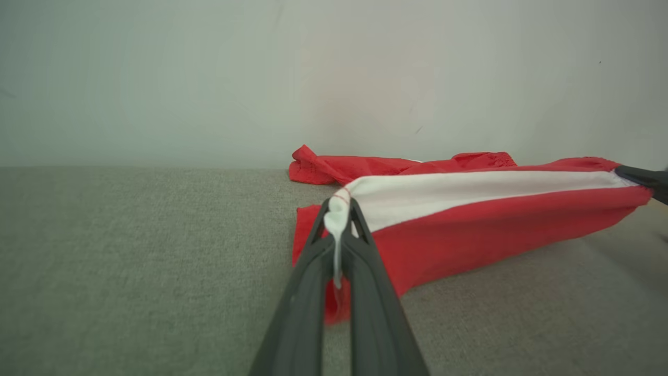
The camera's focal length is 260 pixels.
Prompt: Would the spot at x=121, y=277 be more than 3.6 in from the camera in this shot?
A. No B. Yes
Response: B

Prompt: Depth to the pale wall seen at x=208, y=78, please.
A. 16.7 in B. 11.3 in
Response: B

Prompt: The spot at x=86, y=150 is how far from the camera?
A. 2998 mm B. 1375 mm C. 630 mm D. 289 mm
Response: D

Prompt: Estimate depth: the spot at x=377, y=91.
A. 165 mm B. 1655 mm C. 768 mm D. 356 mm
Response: D

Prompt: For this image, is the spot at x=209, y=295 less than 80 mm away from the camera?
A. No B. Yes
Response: A

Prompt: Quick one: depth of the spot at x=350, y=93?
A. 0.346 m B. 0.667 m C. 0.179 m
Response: A

